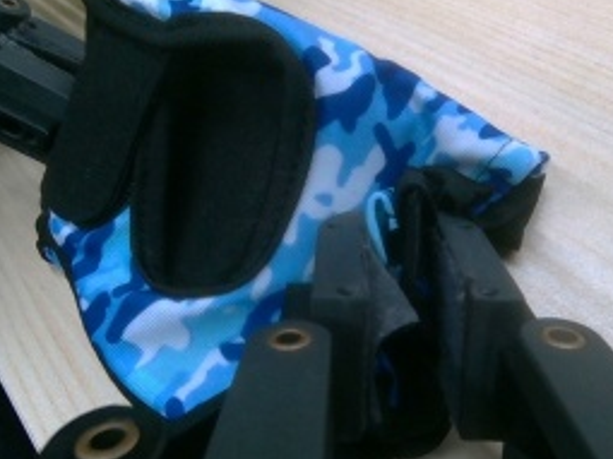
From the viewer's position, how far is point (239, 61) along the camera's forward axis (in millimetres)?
93

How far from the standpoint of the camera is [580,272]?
10.4cm

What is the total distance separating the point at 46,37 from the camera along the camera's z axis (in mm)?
146

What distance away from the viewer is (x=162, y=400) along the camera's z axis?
9.3 centimetres

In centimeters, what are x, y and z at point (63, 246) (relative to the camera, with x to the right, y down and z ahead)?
(-5.5, 0.4, 12.3)

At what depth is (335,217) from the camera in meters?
0.092

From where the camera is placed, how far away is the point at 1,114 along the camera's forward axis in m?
0.126

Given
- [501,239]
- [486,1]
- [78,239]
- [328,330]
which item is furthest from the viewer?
[486,1]

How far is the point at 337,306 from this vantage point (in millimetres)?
69

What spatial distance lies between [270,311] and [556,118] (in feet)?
0.270

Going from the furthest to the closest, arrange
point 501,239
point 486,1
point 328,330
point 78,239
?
1. point 486,1
2. point 78,239
3. point 501,239
4. point 328,330

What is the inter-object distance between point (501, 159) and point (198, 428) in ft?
0.206

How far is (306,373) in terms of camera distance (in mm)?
61

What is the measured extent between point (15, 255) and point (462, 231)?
13.9 centimetres

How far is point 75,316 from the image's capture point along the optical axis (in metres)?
0.145

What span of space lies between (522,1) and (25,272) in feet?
0.537

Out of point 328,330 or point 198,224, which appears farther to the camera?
point 198,224

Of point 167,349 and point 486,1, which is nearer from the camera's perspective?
point 167,349

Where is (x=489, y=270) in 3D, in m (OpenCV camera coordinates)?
(0.026, 0.006, 0.074)

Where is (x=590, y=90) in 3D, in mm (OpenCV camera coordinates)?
(69, -34, 122)

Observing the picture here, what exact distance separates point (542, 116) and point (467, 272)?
6.9 centimetres

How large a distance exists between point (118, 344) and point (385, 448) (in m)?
0.059

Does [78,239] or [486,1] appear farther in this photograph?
[486,1]
